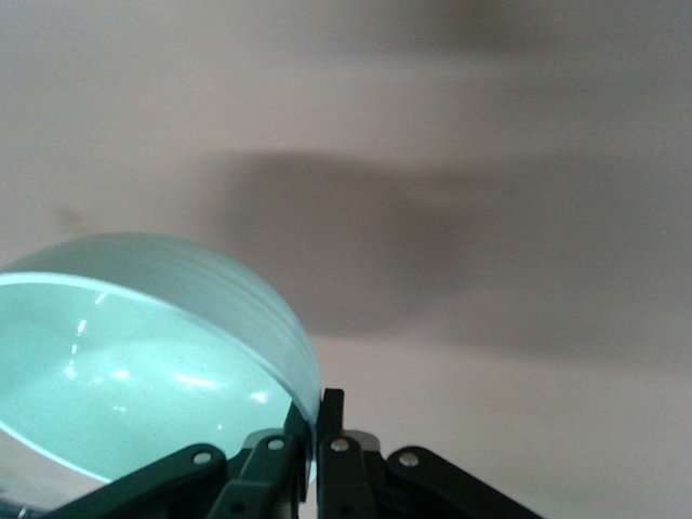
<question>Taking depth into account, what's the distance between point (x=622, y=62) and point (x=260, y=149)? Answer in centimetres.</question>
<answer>About 17.0 centimetres.</answer>
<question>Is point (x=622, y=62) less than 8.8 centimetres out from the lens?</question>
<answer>nope</answer>
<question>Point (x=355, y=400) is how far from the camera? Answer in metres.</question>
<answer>Somewhere near 0.338 metres.</answer>
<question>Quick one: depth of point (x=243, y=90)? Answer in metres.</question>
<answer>Roughly 0.210 metres.</answer>
